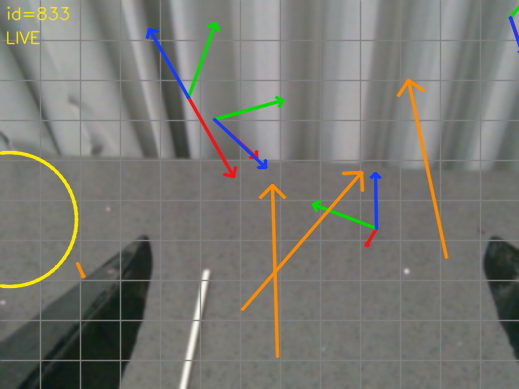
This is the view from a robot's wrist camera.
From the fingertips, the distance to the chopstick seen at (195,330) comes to 35.0 cm.
